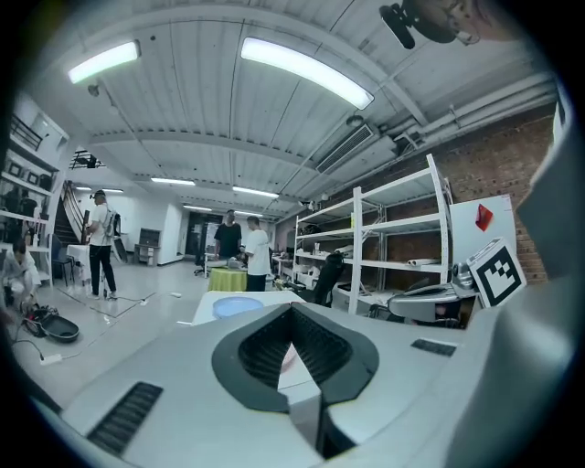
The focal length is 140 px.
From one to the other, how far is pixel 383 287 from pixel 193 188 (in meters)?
5.91

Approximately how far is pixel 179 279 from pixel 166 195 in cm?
326.0

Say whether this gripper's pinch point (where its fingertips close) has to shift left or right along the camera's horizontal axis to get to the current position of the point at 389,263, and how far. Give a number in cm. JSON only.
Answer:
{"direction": "right", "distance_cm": 100.7}

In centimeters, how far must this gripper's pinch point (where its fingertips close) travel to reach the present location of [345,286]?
203.6

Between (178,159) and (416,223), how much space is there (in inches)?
175.80

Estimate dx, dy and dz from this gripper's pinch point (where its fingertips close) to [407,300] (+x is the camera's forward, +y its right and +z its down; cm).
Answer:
(4.3, 15.7, 4.3)

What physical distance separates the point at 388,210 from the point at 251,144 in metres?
2.56

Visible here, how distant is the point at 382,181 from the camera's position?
80.72 inches

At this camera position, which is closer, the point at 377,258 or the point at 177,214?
the point at 377,258

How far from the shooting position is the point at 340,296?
2504 mm

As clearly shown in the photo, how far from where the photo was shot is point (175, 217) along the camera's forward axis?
4.91 m

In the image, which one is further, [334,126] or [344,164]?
[344,164]

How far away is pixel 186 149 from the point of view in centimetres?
219.3

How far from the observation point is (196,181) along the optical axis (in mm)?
3598

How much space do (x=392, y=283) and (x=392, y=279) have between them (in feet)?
0.22

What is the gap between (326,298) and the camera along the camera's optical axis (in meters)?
1.69

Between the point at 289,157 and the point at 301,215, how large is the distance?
280.3 centimetres

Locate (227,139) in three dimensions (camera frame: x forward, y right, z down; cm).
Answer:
(199.7, -114.0, -164.3)

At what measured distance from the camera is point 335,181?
3.28 meters

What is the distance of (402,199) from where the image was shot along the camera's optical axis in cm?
161.6

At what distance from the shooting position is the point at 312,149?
7.583ft

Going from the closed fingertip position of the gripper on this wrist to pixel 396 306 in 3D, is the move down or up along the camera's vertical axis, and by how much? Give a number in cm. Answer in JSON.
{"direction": "down", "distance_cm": 5.6}

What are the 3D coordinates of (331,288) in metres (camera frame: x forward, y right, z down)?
(1.749, 0.520, 0.739)

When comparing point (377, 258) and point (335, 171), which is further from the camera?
point (335, 171)

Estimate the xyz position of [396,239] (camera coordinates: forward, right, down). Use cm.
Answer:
(176.3, 153.1, 8.1)

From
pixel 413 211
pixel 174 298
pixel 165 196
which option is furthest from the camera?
pixel 165 196

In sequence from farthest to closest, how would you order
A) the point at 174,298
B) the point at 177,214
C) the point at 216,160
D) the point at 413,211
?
1. the point at 177,214
2. the point at 216,160
3. the point at 174,298
4. the point at 413,211
